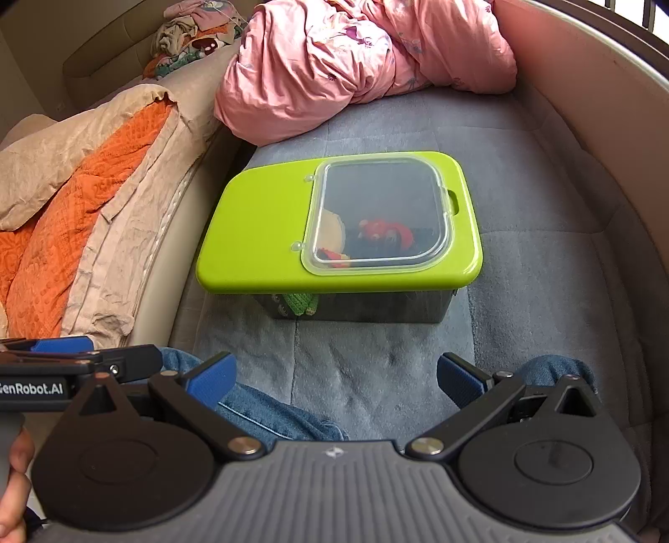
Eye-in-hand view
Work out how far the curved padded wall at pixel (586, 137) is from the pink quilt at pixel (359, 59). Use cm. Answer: 56.4 cm
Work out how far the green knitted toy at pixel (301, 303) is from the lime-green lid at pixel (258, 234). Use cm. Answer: 12.7 cm
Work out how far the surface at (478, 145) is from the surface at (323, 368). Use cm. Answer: 59.9 cm
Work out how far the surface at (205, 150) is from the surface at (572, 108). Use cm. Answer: 114.7 cm
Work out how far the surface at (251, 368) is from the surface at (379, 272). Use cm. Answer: 26.6 cm
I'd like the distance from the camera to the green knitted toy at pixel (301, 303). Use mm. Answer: 475 mm
